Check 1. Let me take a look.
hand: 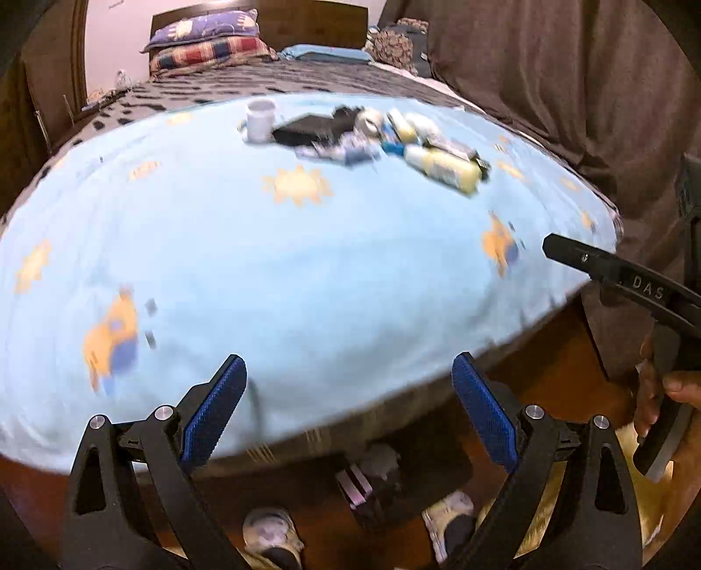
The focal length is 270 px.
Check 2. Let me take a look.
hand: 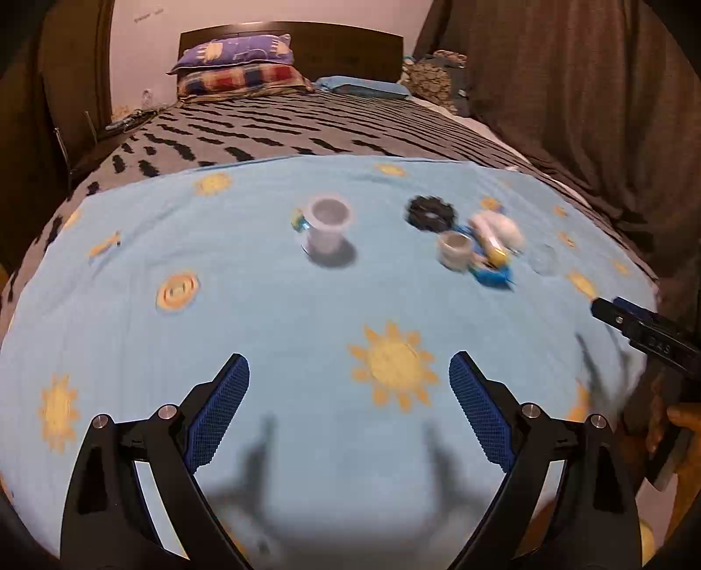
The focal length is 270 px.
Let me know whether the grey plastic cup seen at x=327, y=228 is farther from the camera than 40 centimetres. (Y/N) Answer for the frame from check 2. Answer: N
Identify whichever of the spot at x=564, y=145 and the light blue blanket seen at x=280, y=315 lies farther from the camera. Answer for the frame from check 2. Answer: The spot at x=564, y=145 is deeper.
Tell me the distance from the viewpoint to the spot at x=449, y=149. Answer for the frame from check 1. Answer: That's 26.1 centimetres.
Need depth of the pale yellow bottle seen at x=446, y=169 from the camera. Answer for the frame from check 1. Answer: Depth: 23.5 centimetres.
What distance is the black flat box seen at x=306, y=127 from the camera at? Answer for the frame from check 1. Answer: Roughly 27.3 centimetres.
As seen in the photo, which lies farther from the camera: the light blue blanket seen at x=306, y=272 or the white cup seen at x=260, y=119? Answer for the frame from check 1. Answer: The white cup, I'd say.
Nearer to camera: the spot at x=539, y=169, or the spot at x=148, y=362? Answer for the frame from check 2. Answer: The spot at x=148, y=362 is nearer.
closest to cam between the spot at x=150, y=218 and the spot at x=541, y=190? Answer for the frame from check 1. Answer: The spot at x=150, y=218 is nearer.
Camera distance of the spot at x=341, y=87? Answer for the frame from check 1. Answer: 58.3 centimetres from the camera.
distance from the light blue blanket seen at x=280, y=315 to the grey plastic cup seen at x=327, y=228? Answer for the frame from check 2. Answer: I'd say 8.3 centimetres.
